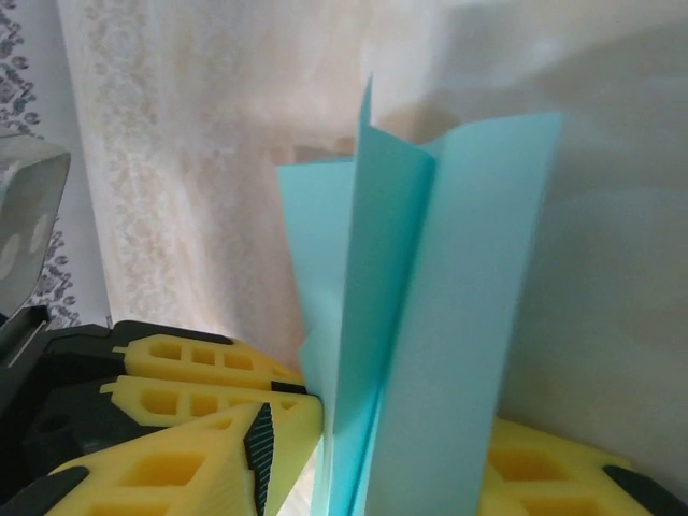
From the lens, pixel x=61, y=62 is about 49.0 centimetres away.
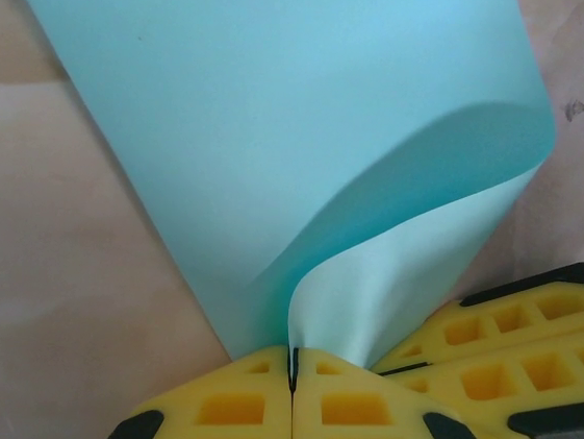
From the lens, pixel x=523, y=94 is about 11.2 centimetres away.
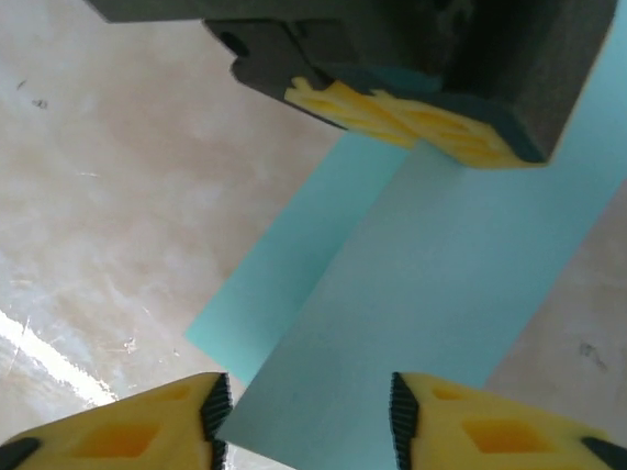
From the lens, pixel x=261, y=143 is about 16.4 centimetres away.
